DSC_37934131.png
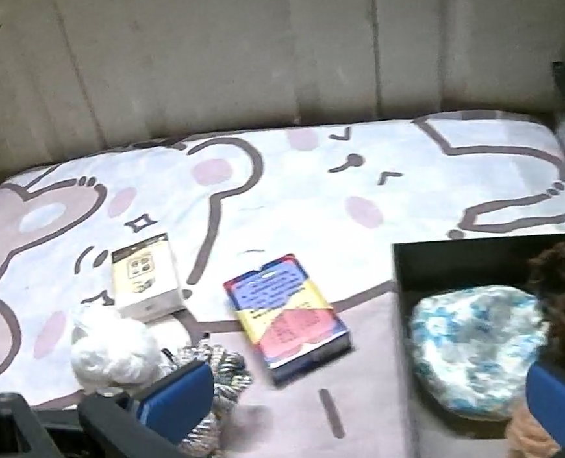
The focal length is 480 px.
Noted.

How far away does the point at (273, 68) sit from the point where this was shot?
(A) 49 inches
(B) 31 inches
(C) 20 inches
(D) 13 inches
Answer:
C
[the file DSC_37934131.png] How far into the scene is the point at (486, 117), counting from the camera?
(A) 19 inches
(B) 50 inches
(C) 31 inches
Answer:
A
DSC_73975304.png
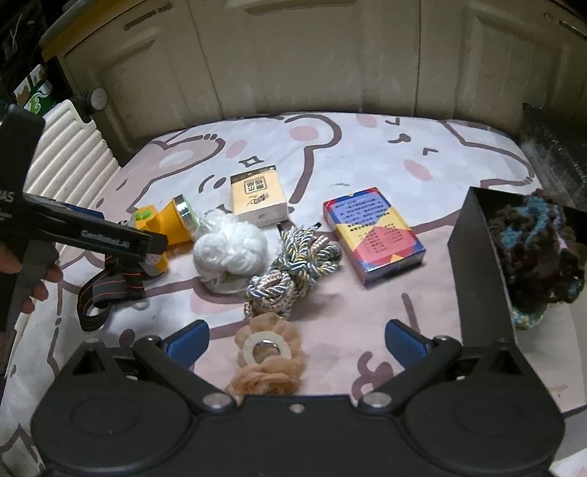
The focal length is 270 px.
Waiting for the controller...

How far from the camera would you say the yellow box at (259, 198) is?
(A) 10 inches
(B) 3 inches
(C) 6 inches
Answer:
A
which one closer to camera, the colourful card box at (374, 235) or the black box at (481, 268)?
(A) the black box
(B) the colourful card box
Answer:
A
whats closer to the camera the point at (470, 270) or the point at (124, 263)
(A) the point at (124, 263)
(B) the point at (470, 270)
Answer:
B
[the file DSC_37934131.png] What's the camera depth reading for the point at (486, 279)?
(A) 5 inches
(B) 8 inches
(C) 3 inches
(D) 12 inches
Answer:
D
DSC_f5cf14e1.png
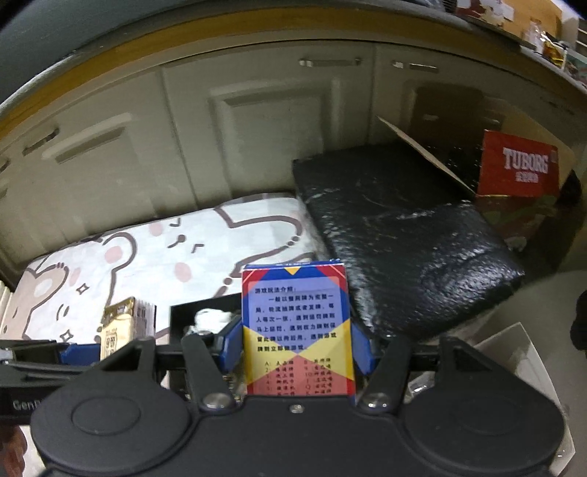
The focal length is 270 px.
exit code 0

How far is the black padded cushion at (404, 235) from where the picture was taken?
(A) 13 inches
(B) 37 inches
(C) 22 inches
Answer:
A
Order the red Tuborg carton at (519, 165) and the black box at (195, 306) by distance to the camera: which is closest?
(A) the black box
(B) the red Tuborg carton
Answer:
A
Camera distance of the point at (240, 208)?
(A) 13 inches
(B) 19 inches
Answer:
B
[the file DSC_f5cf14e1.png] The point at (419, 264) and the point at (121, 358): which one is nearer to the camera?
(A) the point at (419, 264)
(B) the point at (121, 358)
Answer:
B
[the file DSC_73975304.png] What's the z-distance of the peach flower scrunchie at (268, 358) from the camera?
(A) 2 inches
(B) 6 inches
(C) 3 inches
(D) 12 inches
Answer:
B
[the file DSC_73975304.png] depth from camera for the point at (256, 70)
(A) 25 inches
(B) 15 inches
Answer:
B
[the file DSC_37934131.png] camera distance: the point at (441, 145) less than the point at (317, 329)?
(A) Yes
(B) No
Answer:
B
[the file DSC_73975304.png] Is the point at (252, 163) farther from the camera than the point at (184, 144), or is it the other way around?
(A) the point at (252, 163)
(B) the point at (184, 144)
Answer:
B
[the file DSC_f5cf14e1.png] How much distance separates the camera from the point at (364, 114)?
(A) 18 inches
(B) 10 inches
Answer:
A
